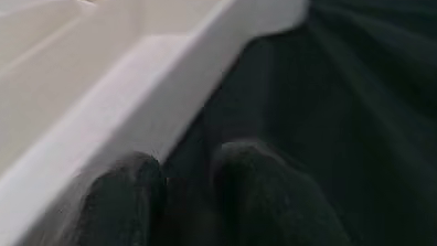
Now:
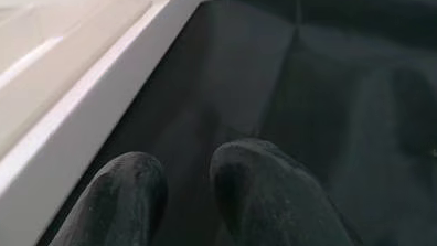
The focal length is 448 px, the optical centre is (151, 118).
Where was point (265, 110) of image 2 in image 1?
[216, 114]
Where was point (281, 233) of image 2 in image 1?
on the gripper
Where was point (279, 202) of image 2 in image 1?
on the gripper
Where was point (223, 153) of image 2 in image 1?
on the gripper
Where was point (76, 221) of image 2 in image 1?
on the gripper
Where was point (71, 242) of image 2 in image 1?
on the gripper
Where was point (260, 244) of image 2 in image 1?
on the gripper
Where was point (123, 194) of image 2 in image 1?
on the gripper
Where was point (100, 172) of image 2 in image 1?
on the gripper
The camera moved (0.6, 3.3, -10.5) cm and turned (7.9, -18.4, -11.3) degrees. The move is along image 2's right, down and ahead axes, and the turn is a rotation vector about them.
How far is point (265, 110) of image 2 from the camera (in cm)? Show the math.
Same point in image 1: (216, 114)
Lens distortion: small
Without the rotation = (216, 114) rotated by (-7.9, 18.4, 11.3) degrees = (370, 209)
Parallax in x = 370 - 265 = 105 px
Pixels from centre = 370 - 151 = 219 px
Depth = (focal length × move right - pixels from centre × move ahead) / parallax = (448 × 0.6 - 219 × (-10.5)) / 105 = (268.8 - (-2299.5)) / 105 = 2568.3 / 105 = 24.5 cm
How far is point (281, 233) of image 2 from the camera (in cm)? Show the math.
Same point in image 1: it moves with the camera, so can't triangulate
Depth by eye ≈ 6.6 cm
